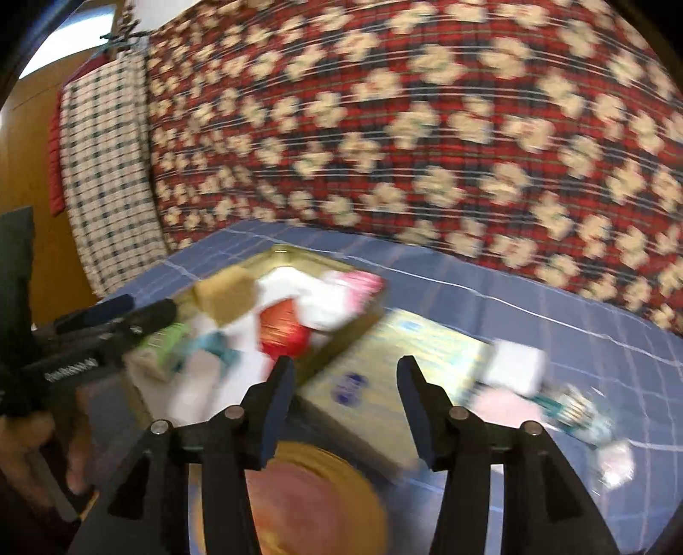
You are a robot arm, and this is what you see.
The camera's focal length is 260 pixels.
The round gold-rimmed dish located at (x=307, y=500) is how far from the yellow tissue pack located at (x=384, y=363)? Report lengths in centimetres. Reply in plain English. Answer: A straight line from the yellow tissue pack located at (x=384, y=363) to the round gold-rimmed dish located at (x=307, y=500) would be 11.3 centimetres long.
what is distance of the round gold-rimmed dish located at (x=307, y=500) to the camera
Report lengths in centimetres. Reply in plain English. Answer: The estimated depth of the round gold-rimmed dish located at (x=307, y=500) from the camera is 11.1 centimetres.
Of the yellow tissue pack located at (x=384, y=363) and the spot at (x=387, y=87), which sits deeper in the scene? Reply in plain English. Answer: Of the pair the yellow tissue pack located at (x=384, y=363) and the spot at (x=387, y=87), the one farther out is the spot at (x=387, y=87).
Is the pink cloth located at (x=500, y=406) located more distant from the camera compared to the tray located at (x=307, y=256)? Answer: Nope
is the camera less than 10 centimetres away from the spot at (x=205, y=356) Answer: Nope
